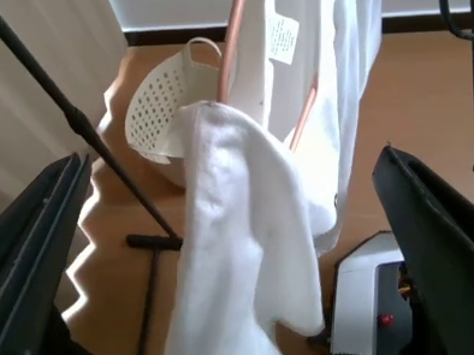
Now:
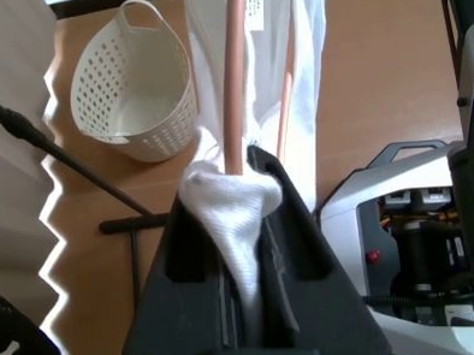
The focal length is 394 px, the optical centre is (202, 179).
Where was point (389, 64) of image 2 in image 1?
[433, 137]
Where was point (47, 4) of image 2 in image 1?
[122, 31]
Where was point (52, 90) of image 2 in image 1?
[109, 107]
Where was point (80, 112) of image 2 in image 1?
[132, 129]
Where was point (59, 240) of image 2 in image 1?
[90, 243]
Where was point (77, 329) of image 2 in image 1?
[87, 331]
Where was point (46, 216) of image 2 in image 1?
[81, 219]
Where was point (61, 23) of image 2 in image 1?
[131, 50]
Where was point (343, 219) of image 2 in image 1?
[361, 276]
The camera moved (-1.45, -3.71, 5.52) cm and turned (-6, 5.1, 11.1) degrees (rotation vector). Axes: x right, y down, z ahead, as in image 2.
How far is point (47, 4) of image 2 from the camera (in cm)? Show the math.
Same point in image 1: (122, 31)
Lens distortion: small
Without the rotation = (122, 31) rotated by (6, -5.1, -11.1) degrees = (47, 1)
Parallax in y = 1 − 4 = -3 px, too small to triangulate
Depth by eye ≈ 160.7 cm
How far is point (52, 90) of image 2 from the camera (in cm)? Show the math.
Same point in image 1: (109, 107)
Lens distortion: small
Without the rotation = (109, 107) rotated by (6, -5.1, -11.1) degrees = (52, 85)
Parallax in y = 85 − 90 = -5 px, too small to triangulate
Depth by eye ≈ 149.2 cm
